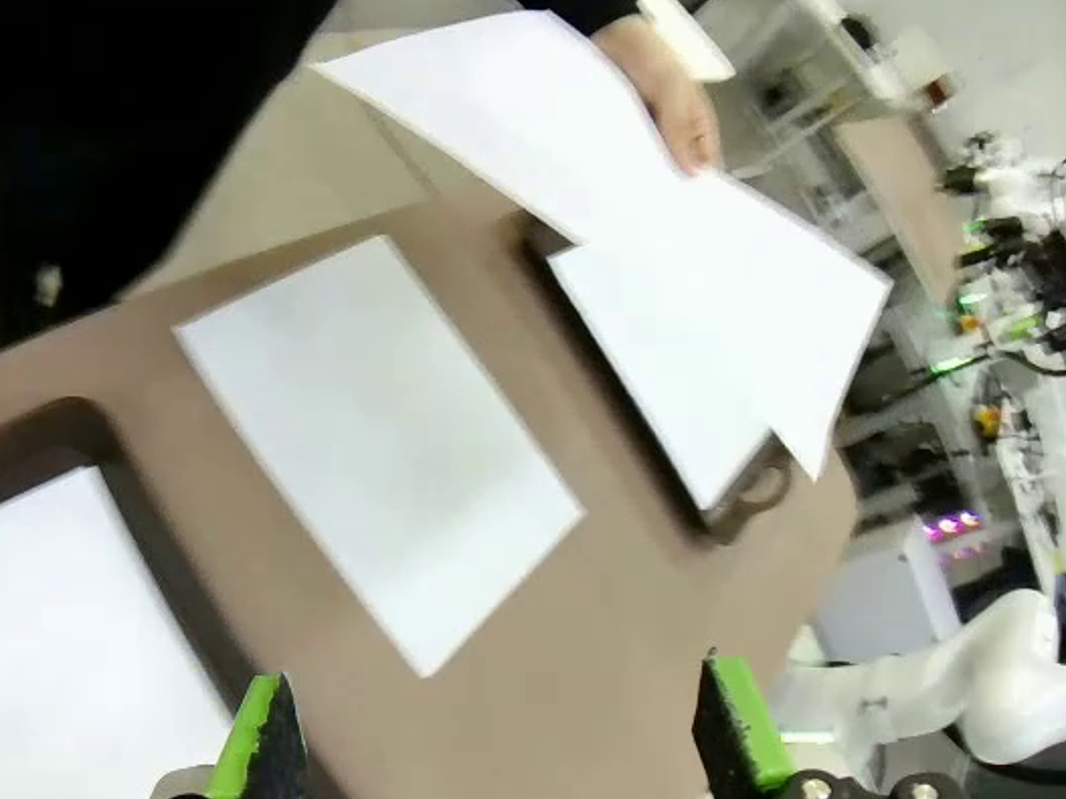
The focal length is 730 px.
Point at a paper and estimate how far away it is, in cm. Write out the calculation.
Pixel: (365, 405)
Opposite edges: (276, 284), (503, 599)
Apparent span = √((503 − 276)² + (599 − 284)²) = 388 px
Real span ≈ 29.3 cm
Depth = focal length × real span / apparent span = 730 × 29.3 / 388 = 55.1 cm
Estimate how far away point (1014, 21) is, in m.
3.078
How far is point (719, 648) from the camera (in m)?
0.668
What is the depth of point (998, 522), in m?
2.182
